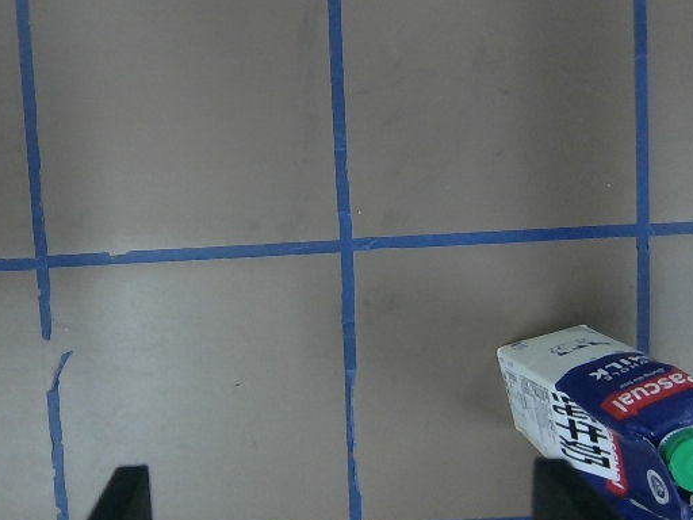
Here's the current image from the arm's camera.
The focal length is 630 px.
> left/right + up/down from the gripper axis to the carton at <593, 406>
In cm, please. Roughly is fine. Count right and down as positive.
16, 6
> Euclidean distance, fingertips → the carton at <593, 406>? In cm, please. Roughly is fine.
26
